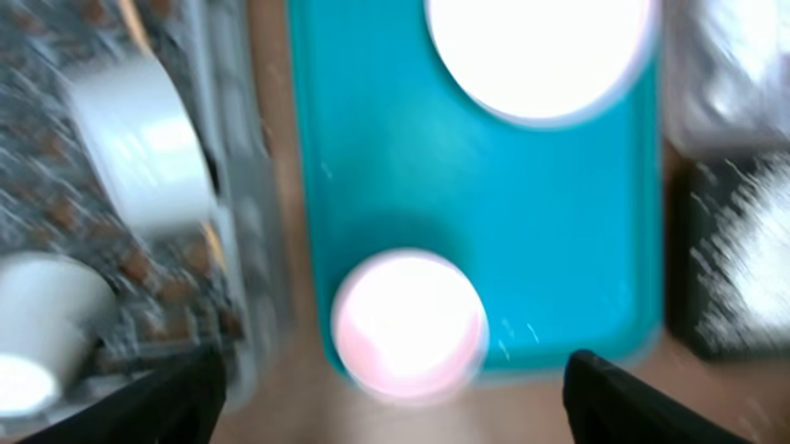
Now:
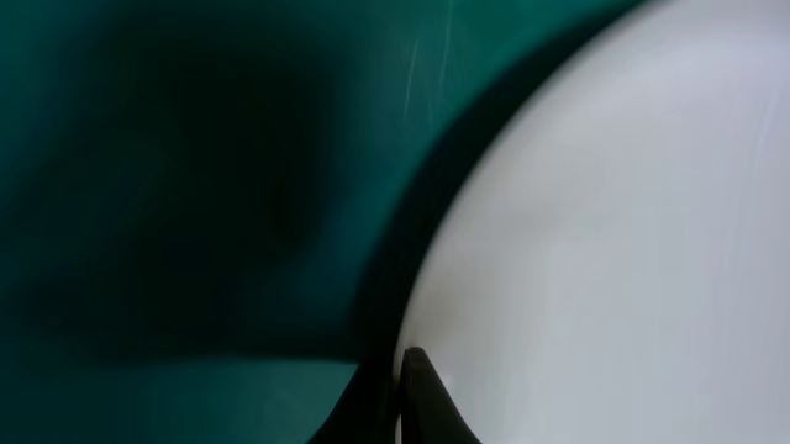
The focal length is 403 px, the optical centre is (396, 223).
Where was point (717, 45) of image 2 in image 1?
out of view
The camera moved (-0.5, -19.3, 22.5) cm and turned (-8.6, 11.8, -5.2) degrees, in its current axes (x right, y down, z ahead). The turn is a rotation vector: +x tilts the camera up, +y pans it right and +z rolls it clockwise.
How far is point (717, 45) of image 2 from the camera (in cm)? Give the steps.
Match in image 1: out of view, so can't triangulate
Estimated depth ≈ 10.7 cm
